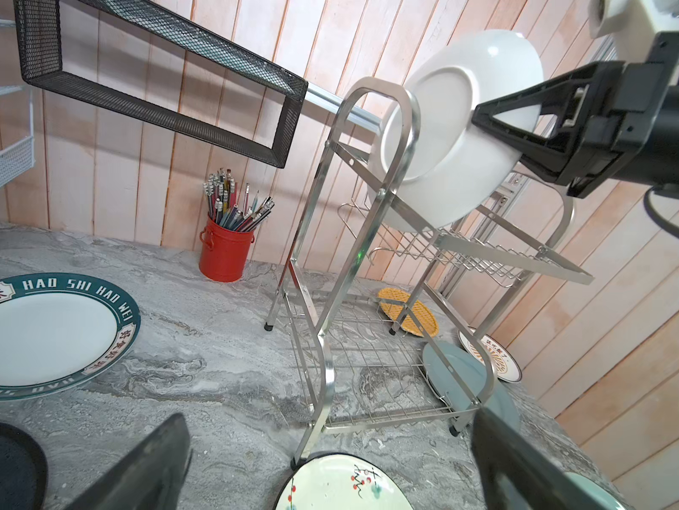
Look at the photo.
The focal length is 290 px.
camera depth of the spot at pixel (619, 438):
643 mm
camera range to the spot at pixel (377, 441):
439 mm
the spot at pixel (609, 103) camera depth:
190 mm
